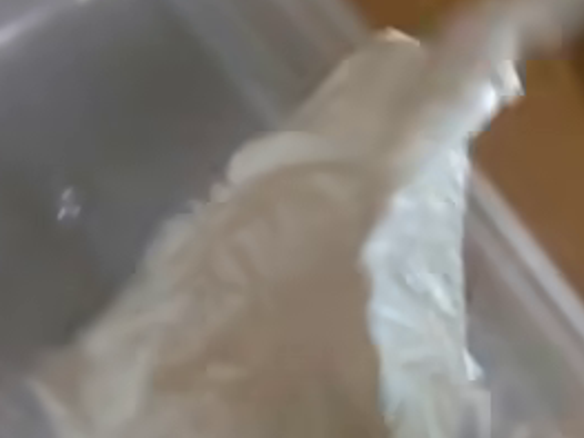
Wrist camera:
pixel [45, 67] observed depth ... 29.3 cm
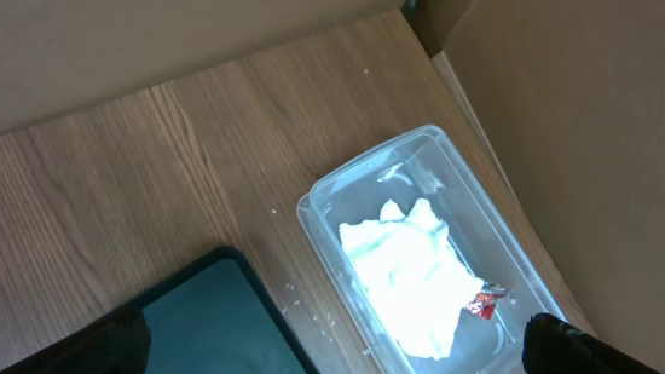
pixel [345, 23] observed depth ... 62.1 cm
